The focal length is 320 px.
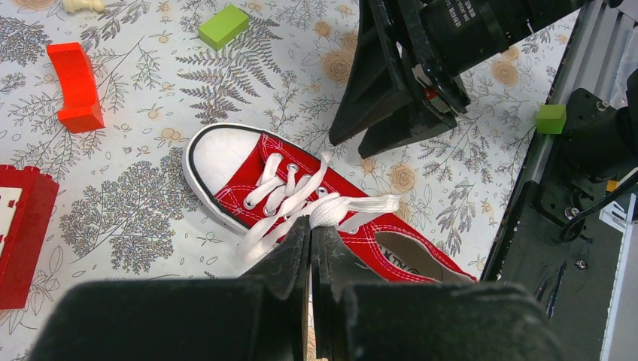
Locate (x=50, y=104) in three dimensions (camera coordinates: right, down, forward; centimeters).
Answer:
(-24.1, -7.1, 28.5)

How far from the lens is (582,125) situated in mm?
397

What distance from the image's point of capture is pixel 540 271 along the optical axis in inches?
12.90

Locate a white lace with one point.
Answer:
[332,211]

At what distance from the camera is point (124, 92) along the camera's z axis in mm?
302

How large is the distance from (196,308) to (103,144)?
31.3 cm

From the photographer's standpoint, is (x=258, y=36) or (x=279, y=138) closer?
(x=279, y=138)

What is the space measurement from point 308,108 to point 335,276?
278mm

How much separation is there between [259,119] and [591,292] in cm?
38.1

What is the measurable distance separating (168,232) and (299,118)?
6.40 inches

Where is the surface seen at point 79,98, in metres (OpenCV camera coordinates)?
(-0.213, -0.076, 0.282)

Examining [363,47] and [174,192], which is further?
[174,192]

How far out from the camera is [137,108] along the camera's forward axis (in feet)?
0.98

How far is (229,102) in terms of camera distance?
32.1 centimetres

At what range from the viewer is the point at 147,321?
30mm

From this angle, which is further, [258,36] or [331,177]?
[258,36]

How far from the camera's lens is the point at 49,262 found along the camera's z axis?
246mm

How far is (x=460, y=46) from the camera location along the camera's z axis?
0.725 ft
